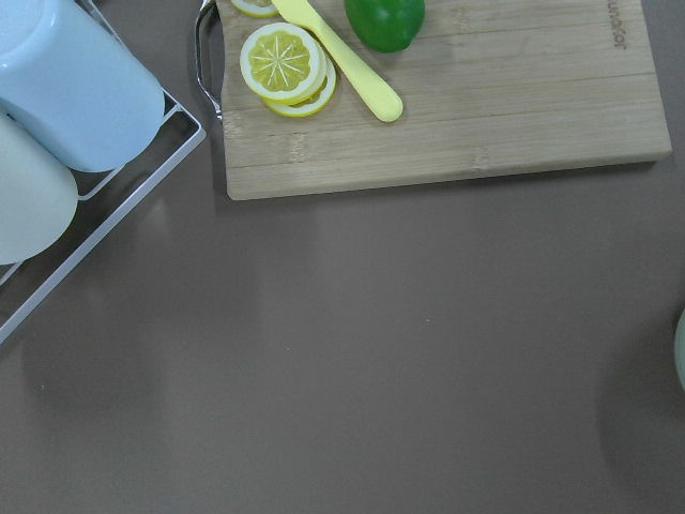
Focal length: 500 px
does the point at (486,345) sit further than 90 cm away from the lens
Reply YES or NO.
NO.
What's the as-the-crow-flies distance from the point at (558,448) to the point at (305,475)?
About 17.8 cm.
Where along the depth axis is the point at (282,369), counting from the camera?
About 35.7 cm.
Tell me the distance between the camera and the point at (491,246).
About 37.1 cm.
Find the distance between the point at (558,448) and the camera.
About 35.0 cm.
